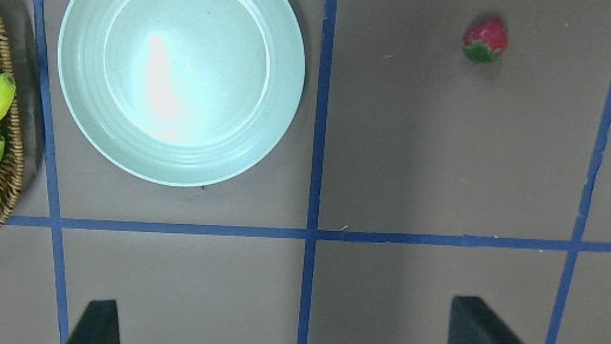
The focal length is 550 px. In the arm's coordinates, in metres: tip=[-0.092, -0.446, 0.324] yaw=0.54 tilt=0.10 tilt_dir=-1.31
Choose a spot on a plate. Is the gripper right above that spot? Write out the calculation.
Plate: pixel (180, 52)
Going straight down, the gripper lands at: (276, 109)
Offset right in the picture ~ -0.078 m
Offset up in the picture ~ 0.045 m
Picture right, in the arm's axes = (cos(yaw), sin(yaw)) = (cos(0.54), sin(0.54)) = (0.858, 0.514)
Picture up, in the arm's axes = (-sin(yaw), cos(yaw)) = (-0.514, 0.858)
Move = offset right * picture right + offset up * picture up = -0.078 * (0.858, 0.514) + 0.045 * (-0.514, 0.858) = (-0.090, -0.001) m
New position = tip + move = (-0.092, -0.446) + (-0.090, -0.001) = (-0.182, -0.447) m
Length of the move = sqrt((-0.090)**2 + (-0.001)**2) = 0.090 m
Lined up (within 0.02 m)? 0.090 >= 0.02, so no
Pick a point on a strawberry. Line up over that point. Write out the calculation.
Strawberry: pixel (484, 46)
Going straight down, the gripper lands at: (276, 109)
Offset right in the picture ~ 0.158 m
Offset up in the picture ~ 0.049 m
Picture right, in the arm's axes = (cos(yaw), sin(yaw)) = (cos(0.54), sin(0.54)) = (0.858, 0.514)
Picture up, in the arm's axes = (-sin(yaw), cos(yaw)) = (-0.514, 0.858)
Move = offset right * picture right + offset up * picture up = 0.158 * (0.858, 0.514) + 0.049 * (-0.514, 0.858) = (0.110, 0.123) m
New position = tip + move = (-0.092, -0.446) + (0.110, 0.123) = (0.018, -0.323) m
Length of the move = sqrt(0.110**2 + 0.123**2) = 0.165 m
Lined up already (within 0.02 m)? 0.165 >= 0.02, so no
